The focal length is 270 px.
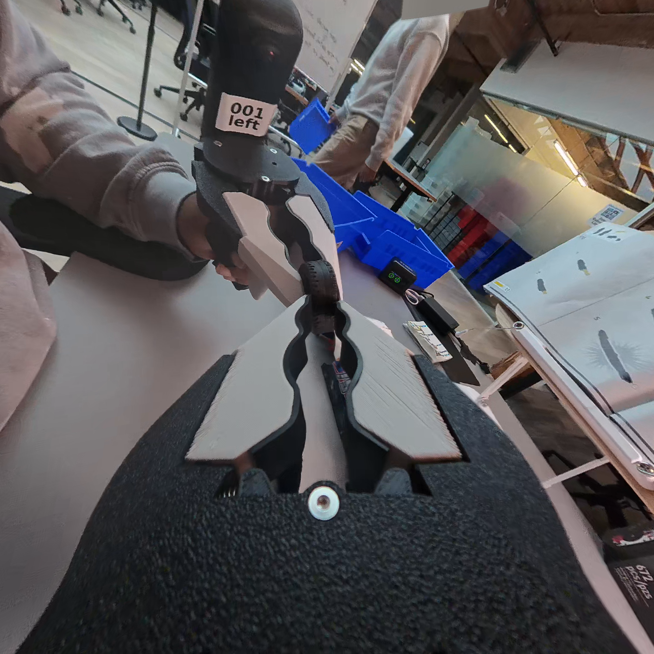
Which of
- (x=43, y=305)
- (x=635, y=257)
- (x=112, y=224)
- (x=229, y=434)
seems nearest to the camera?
(x=229, y=434)

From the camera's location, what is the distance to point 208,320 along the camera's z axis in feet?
1.014

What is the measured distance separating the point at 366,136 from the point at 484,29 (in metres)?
5.360

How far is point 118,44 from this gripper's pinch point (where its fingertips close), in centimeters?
479.5

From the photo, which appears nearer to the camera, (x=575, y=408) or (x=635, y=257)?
(x=575, y=408)

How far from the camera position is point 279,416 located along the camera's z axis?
0.239ft

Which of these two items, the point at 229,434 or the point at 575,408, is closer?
the point at 229,434

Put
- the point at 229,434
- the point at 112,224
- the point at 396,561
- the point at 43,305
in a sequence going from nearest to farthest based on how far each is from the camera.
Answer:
the point at 396,561 → the point at 229,434 → the point at 43,305 → the point at 112,224

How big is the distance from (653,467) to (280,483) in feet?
1.126

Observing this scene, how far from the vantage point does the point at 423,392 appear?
0.263ft

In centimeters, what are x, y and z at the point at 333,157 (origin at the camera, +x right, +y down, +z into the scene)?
(3.3, -88.7, 143.6)

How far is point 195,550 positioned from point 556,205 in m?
5.035

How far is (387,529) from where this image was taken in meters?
0.048

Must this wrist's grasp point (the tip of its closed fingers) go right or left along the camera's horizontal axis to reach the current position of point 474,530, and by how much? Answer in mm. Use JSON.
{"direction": "right", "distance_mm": 26}

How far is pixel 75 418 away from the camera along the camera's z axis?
0.190 metres

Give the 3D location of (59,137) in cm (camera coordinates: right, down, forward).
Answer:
(-21.8, -15.5, 22.3)

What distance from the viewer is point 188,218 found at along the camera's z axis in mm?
233

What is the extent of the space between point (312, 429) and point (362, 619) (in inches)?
10.16

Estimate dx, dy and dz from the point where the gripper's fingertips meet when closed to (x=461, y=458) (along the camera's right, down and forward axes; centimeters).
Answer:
(3.1, 4.5, -8.9)

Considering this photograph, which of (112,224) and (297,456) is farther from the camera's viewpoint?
(112,224)

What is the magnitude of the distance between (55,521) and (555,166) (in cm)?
549.6

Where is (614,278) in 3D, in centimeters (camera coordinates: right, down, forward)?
(37.6, -6.3, 35.9)

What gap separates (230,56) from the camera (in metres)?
0.159

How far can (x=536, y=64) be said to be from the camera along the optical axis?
420.2 cm

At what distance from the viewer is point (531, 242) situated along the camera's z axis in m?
3.834

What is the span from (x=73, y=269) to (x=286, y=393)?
0.992 feet

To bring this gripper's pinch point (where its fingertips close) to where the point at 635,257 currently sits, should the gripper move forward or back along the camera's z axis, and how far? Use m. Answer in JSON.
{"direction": "forward", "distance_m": 0.208}
